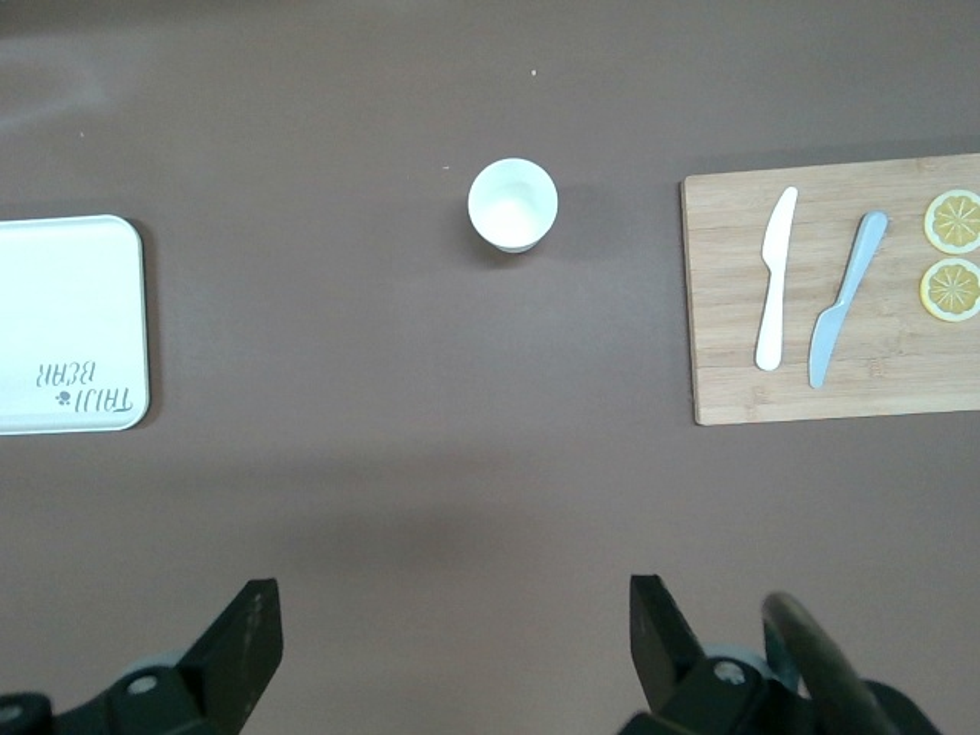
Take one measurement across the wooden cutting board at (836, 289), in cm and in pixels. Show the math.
True size ~ 23.6 cm
Edge pixels: (829, 165), (844, 415)
Apparent size = sqrt((844 - 829)**2 + (415 - 165)**2) = 250 px
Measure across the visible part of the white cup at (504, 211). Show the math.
True size ~ 7.8 cm
Edge pixels: (481, 235), (544, 172)
Apparent size = sqrt((544 - 481)**2 + (235 - 172)**2) = 89 px
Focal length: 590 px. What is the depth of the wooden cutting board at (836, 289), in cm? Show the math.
Distance from the camera = focal length * true size / apparent size = 590 * 23.6 / 250 = 55.7 cm
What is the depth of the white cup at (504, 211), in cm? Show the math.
Distance from the camera = focal length * true size / apparent size = 590 * 7.8 / 89 = 51.7 cm
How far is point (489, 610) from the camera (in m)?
0.59
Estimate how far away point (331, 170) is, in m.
0.60
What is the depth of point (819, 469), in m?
0.57
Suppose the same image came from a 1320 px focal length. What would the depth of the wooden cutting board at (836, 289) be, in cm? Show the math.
Distance from the camera = focal length * true size / apparent size = 1320 * 23.6 / 250 = 124.6 cm
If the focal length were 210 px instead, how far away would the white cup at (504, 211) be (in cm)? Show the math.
Distance from the camera = focal length * true size / apparent size = 210 * 7.8 / 89 = 18.4 cm
